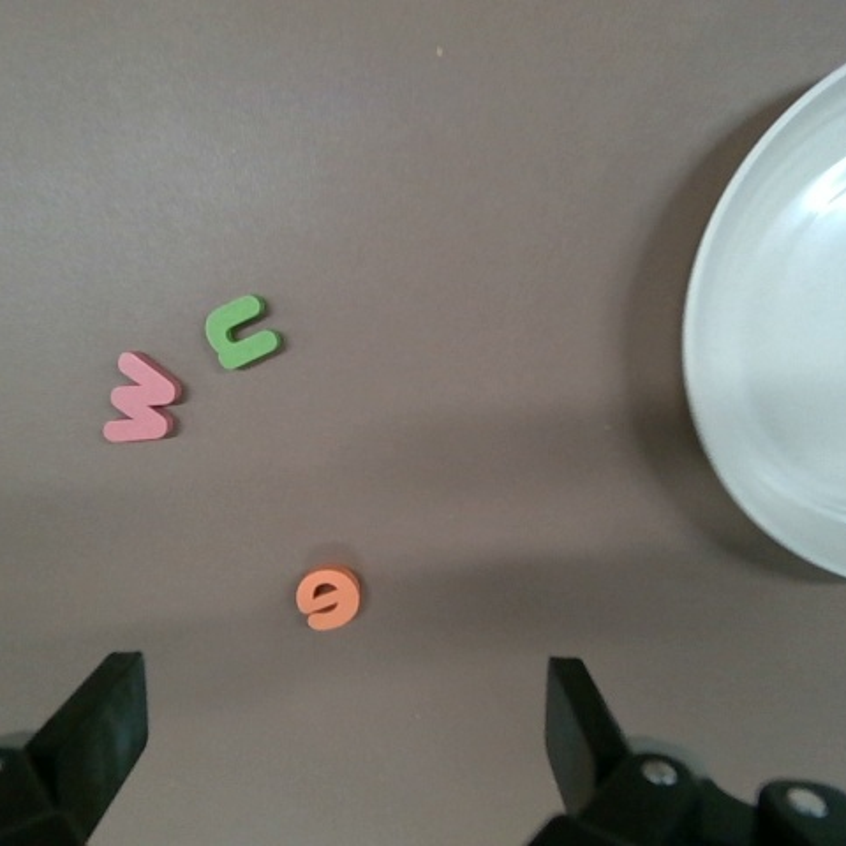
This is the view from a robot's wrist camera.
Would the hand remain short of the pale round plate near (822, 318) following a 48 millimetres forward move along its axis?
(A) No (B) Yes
(B) Yes

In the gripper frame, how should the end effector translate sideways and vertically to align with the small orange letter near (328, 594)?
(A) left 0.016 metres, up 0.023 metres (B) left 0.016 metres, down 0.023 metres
(B) left 0.016 metres, down 0.023 metres

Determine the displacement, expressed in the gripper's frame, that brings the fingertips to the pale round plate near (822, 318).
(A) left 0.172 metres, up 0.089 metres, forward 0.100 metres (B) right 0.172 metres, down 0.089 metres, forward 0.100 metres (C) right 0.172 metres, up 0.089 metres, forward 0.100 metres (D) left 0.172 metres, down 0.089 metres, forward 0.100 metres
(C) right 0.172 metres, up 0.089 metres, forward 0.100 metres

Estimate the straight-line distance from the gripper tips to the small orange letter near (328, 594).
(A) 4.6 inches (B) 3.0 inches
(A) 4.6 inches

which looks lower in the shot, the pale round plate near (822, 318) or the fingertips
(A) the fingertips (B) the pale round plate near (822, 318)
(A) the fingertips

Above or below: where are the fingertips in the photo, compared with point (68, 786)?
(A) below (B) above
(B) above

